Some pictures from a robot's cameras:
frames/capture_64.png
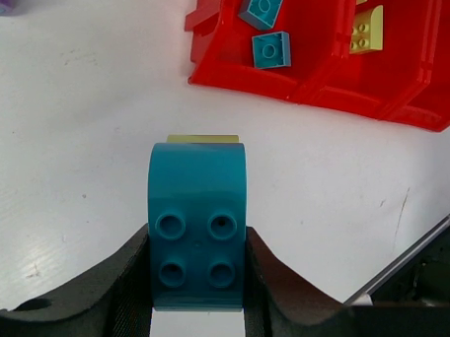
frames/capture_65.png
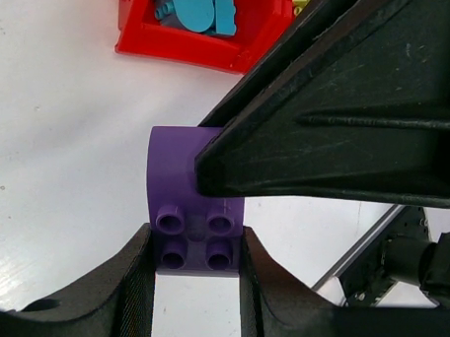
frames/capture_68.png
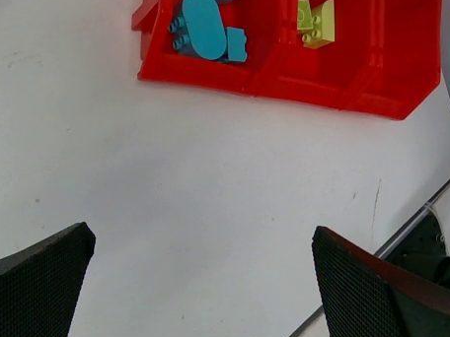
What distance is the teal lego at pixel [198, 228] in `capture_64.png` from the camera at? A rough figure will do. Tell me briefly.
About 12 cm from the camera.
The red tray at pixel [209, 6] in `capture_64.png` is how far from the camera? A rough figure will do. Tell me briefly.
Looks like 31 cm.
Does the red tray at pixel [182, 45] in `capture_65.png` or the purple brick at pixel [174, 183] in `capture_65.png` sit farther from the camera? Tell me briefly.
The red tray, I'd say.
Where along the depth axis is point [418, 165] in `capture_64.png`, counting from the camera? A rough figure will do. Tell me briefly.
54 cm.
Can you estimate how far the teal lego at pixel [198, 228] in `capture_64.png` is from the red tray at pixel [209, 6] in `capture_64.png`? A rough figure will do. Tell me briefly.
Around 24 cm, point to point.
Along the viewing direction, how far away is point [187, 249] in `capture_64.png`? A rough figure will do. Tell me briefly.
It's 12 cm away.
